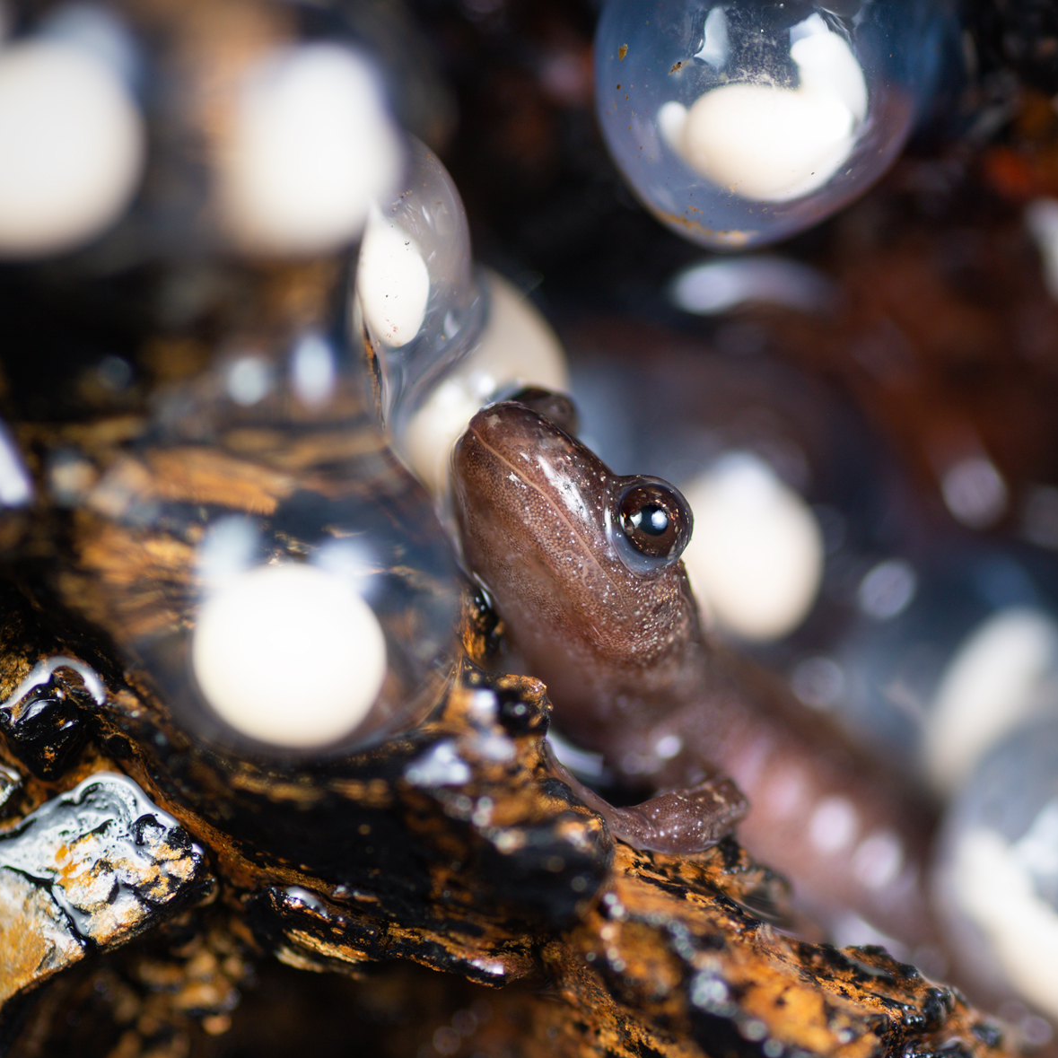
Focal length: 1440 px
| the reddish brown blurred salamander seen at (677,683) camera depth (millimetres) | 32 |
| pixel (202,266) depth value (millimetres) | 29 |
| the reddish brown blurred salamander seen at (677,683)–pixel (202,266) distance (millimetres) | 13 |
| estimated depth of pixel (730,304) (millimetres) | 38 |
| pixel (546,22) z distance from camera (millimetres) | 36 |
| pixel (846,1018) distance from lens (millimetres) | 28 |
